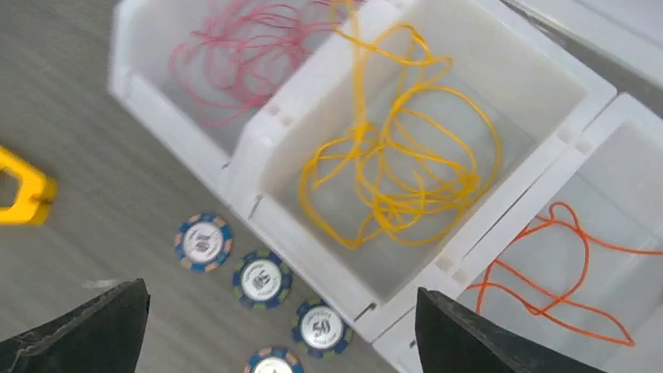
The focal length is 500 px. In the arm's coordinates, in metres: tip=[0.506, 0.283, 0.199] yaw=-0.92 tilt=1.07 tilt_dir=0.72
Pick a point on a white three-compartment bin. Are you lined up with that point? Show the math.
White three-compartment bin: at (657, 199)
Spot straight below the gripper: (321, 315)
Error right in the picture: about 0.191 m
Error up in the picture: about 0.061 m
Picture right, in the arm's axes = (cos(yaw), sin(yaw)) = (cos(-0.92), sin(-0.92)) = (0.606, -0.796)
Picture up, in the arm's axes = (-sin(yaw), cos(yaw)) = (0.796, 0.606)
Move = error right * picture right + error up * picture up = 0.191 * (0.606, -0.796) + 0.061 * (0.796, 0.606) = (0.164, -0.115) m
Target = tip + move = (0.506, 0.283) + (0.164, -0.115) = (0.670, 0.168) m
Length of the move = sqrt(0.164^2 + (-0.115)^2) = 0.200 m
Lined up (within 0.02 m)? 0.200 >= 0.02, so no
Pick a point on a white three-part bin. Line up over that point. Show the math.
White three-part bin: at (569, 171)
Spot straight below the gripper: (321, 315)
Error right in the picture: about 0.129 m
Error up in the picture: about 0.067 m
Picture right, in the arm's axes = (cos(yaw), sin(yaw)) = (cos(-0.92), sin(-0.92)) = (0.606, -0.796)
Picture up, in the arm's axes = (-sin(yaw), cos(yaw)) = (0.796, 0.606)
Move = error right * picture right + error up * picture up = 0.129 * (0.606, -0.796) + 0.067 * (0.796, 0.606) = (0.132, -0.062) m
Target = tip + move = (0.506, 0.283) + (0.132, -0.062) = (0.638, 0.221) m
Length of the move = sqrt(0.132^2 + (-0.062)^2) = 0.146 m
Lined up before moving (within 0.02 m)? 0.146 >= 0.02, so no
